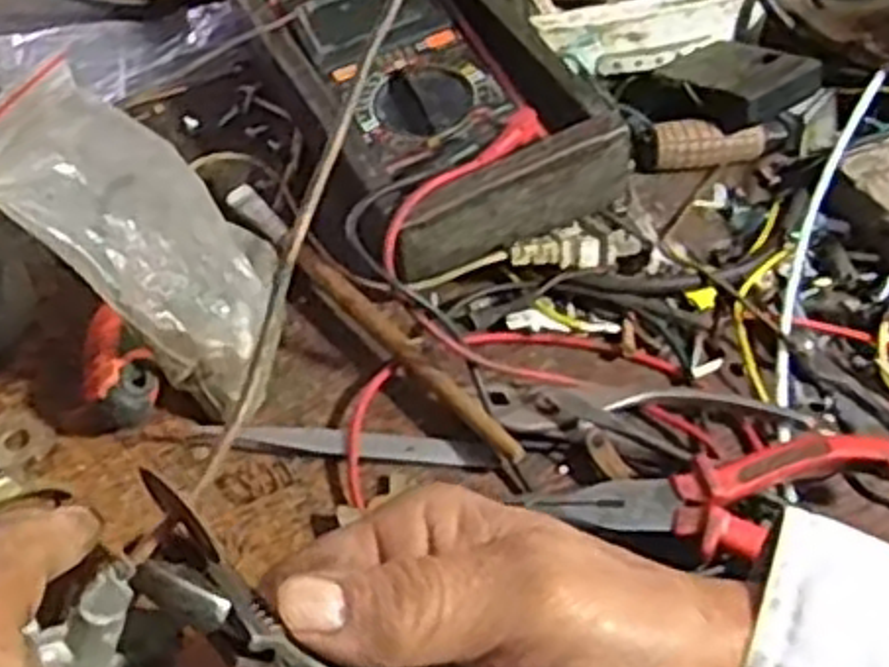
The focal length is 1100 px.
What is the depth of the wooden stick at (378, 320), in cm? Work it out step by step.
Edge pixels: (232, 191), (519, 463)
Physical size ≈ 16.1 cm
Apparent size = √((519 - 232)² + (463 - 191)²) = 395 px
Depth = focal length · physical size / apparent size = 1100 · 16.1 / 395 = 44.8 cm
